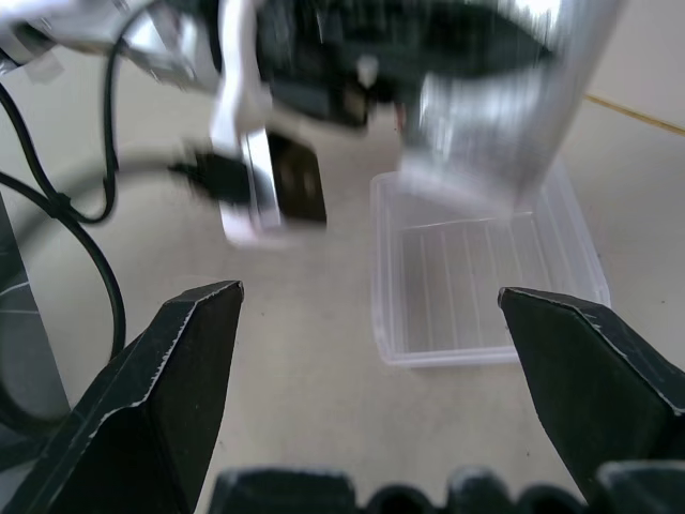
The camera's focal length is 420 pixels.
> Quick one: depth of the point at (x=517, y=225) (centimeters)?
Roughly 25.3 cm
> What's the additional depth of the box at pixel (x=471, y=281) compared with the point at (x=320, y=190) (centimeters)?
Roughly 6.6 cm
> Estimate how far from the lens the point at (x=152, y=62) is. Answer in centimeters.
Roughly 19.7 cm
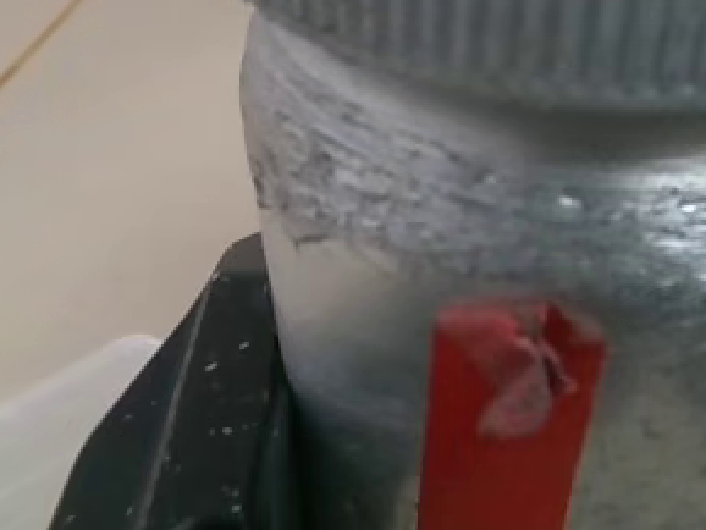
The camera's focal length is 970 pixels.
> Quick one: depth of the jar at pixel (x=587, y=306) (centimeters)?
Roughly 5.5 cm
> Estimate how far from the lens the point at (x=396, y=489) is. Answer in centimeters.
Roughly 6.6 cm
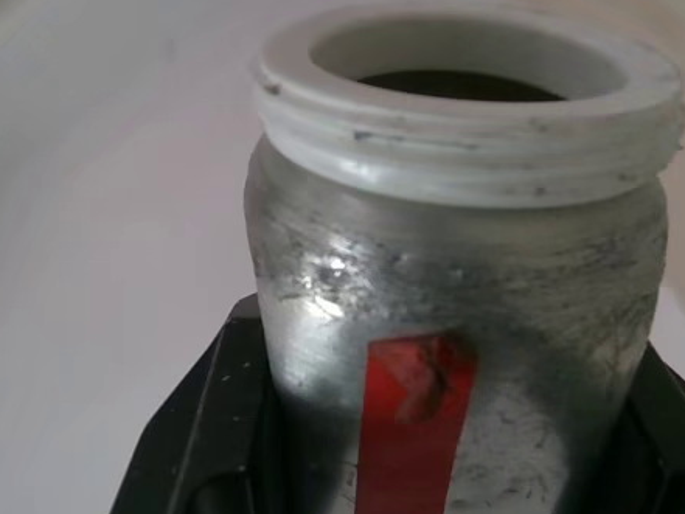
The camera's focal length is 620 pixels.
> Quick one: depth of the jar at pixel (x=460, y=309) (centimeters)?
Roughly 5.5 cm
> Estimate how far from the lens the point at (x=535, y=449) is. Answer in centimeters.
Roughly 6.2 cm
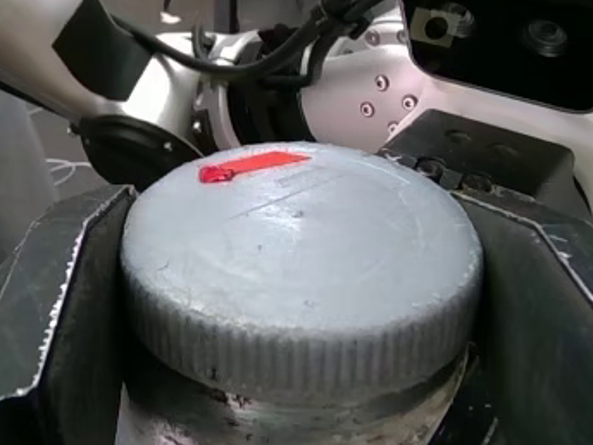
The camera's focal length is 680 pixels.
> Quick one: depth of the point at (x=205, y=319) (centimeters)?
Roughly 7.3 cm
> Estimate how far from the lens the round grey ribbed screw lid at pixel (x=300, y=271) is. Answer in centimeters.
Roughly 7.9 cm
